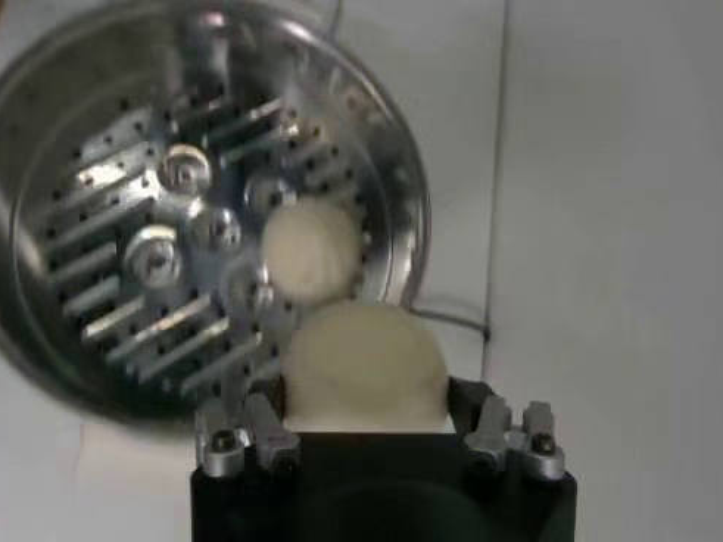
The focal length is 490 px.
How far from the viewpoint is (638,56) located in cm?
73.7

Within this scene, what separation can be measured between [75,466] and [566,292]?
570 millimetres

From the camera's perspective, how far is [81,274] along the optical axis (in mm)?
343

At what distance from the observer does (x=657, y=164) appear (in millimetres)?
699

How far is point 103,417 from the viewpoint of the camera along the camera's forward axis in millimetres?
269

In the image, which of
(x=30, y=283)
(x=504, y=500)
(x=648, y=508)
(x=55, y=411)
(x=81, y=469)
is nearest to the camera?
(x=504, y=500)

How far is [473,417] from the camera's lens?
7.58 inches

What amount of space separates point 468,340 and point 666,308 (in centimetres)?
28.5

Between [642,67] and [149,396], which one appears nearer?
[149,396]

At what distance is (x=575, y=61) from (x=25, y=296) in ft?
2.380

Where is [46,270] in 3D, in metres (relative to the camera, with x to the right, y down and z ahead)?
(-0.224, -0.001, 0.337)

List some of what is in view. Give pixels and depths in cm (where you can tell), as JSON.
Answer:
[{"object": "steamer", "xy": [31, 332]}, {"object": "baozi", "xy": [312, 251], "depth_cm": 35.0}]

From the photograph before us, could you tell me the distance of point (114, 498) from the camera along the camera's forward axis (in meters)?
0.443

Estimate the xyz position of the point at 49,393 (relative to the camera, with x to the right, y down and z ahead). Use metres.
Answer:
(-0.170, 0.067, 0.258)

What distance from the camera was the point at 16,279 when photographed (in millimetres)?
325

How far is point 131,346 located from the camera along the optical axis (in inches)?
13.48

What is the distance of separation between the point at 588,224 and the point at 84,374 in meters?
0.596

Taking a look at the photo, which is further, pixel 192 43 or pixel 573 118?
pixel 573 118
